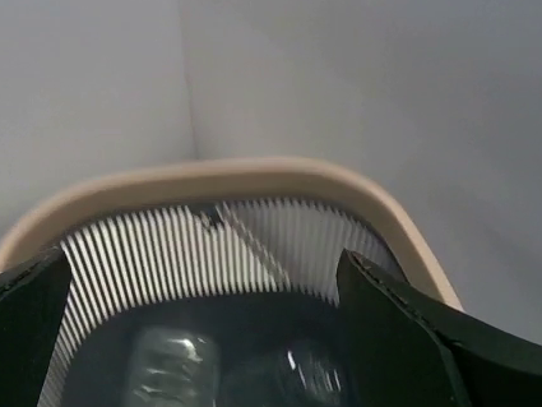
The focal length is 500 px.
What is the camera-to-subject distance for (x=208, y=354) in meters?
0.403

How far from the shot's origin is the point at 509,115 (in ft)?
1.093

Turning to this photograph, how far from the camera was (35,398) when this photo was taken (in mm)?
121

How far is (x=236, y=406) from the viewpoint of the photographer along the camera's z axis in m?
0.394

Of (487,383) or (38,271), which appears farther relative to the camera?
(38,271)

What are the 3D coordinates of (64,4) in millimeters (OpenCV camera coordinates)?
(-272, -262, 634)

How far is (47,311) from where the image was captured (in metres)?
0.129

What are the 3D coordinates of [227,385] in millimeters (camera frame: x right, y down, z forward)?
(-35, 146, 397)

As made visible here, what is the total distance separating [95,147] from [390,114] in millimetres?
503

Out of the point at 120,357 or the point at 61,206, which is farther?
the point at 120,357

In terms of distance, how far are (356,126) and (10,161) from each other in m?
0.513

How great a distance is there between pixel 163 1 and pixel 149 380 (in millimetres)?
541

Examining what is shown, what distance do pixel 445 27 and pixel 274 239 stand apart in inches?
7.52

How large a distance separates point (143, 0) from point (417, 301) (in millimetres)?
690

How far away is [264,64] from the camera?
1.896 feet

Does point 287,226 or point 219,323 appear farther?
point 219,323

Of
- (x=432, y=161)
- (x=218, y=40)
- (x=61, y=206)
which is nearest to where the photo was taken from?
(x=61, y=206)

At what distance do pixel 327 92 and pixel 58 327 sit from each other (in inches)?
15.75

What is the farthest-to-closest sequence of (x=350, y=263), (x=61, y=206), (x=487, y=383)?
(x=61, y=206) > (x=350, y=263) > (x=487, y=383)

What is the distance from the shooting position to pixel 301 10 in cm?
48.5

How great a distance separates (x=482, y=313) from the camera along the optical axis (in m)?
0.410

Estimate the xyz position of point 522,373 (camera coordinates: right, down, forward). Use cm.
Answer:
(3.2, 2.1, 6.6)

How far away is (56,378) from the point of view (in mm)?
320
